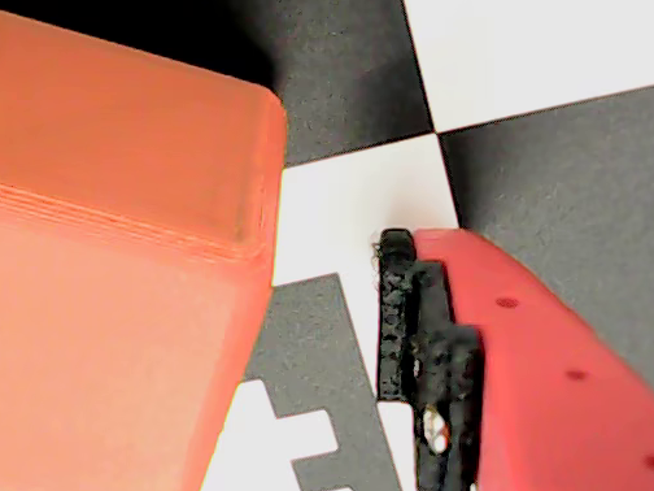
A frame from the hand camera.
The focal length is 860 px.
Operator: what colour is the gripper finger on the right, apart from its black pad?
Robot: it's a pinkish red.
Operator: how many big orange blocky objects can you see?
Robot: just one
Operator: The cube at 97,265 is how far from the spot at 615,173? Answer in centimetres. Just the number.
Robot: 3.6
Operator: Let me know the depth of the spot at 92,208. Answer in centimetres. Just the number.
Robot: 4.9
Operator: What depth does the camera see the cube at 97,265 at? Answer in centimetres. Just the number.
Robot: 5.0
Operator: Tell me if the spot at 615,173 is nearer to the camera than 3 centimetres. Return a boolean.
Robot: false
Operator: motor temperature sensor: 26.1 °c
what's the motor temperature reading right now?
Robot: 26.1 °c
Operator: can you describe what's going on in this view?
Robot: a large orange block with smooth faces fills the left side, and a gripper finger with a black textured pad reaches in from the lower right. underneath is a flat surface printed with a black and white checkered pattern, with a blocky marker-like design in one of the white squares.
